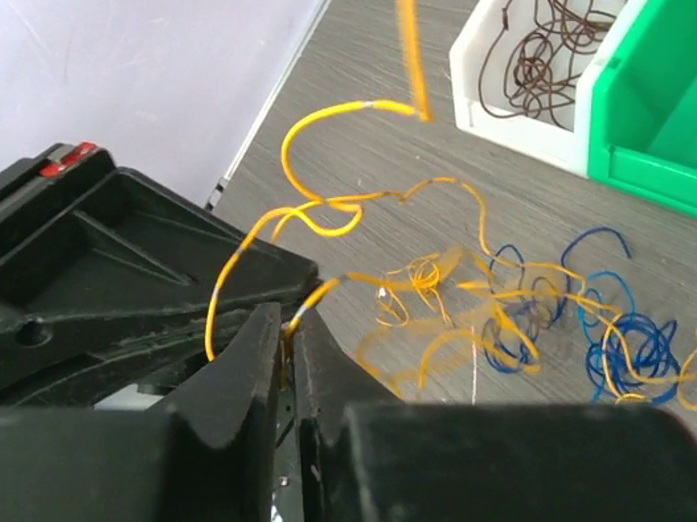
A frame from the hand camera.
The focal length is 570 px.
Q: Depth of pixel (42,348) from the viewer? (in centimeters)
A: 15.1cm
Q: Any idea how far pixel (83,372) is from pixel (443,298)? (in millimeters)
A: 344mm
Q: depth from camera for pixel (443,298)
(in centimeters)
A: 46.9cm
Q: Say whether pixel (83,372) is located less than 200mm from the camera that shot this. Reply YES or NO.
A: YES
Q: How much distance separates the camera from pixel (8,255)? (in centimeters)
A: 15.8cm
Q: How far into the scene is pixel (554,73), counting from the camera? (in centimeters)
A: 44.8cm
